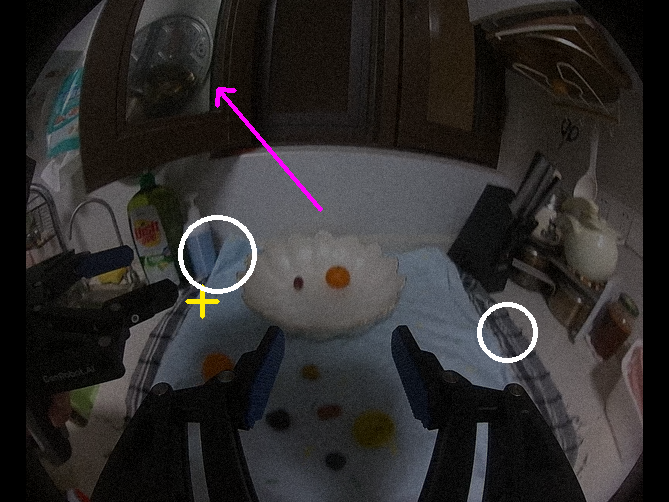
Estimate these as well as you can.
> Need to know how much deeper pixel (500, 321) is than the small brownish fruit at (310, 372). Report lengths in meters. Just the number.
0.101
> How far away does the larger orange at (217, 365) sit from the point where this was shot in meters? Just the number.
0.264
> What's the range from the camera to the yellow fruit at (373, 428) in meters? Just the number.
0.203
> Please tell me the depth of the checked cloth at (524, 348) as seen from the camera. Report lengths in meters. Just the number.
0.324
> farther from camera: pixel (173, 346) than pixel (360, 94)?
no
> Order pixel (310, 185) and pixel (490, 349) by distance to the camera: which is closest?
pixel (490, 349)
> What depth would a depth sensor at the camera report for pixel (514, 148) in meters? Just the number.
0.485
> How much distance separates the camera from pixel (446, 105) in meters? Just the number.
0.470
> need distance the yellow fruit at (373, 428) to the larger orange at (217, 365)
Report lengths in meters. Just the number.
0.207
